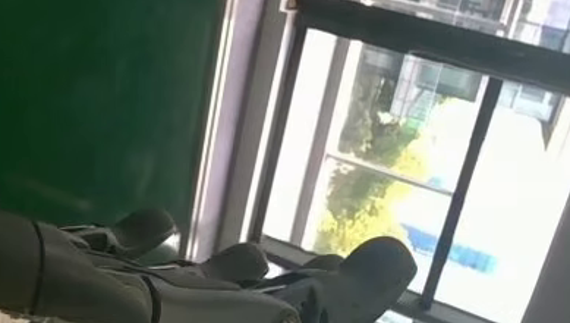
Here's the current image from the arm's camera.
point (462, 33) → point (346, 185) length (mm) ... 916
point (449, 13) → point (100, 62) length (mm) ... 2339
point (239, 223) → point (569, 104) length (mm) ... 1516
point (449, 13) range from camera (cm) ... 270.7
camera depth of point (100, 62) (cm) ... 60.9
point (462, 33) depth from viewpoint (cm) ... 268.0
